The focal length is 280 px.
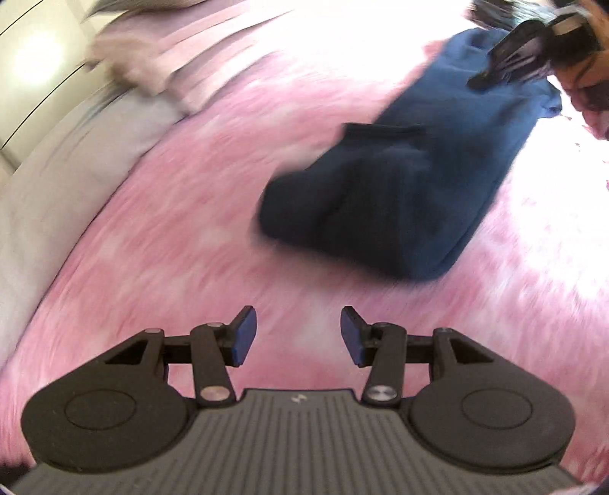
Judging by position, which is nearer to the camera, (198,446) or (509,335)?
(198,446)

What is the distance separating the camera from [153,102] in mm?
425

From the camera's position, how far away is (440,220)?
206mm

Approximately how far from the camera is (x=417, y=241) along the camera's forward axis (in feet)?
0.658

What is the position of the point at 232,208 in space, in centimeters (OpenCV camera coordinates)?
(-8.5, -5.1, 32.3)

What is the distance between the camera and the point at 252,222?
0.301 metres

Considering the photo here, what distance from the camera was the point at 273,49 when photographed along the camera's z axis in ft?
1.859

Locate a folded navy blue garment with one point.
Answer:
(400, 190)

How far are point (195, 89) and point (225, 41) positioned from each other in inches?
4.90

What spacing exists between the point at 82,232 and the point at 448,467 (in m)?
0.569

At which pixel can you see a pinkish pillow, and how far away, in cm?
(183, 72), 42.0 cm

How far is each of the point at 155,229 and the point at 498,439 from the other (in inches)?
15.73

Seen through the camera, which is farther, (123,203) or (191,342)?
(123,203)

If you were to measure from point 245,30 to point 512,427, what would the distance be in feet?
2.276

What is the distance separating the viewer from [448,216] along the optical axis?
20.7cm

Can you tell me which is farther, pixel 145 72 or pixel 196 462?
pixel 145 72

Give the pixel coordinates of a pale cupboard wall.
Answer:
[34,57]

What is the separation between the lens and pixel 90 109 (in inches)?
14.42

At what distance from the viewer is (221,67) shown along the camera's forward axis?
474 mm

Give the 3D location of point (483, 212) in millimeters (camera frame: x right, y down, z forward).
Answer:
(160, -36, 217)

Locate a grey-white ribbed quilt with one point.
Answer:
(57, 183)

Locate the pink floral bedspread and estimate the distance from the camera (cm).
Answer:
(171, 229), 33.7 cm
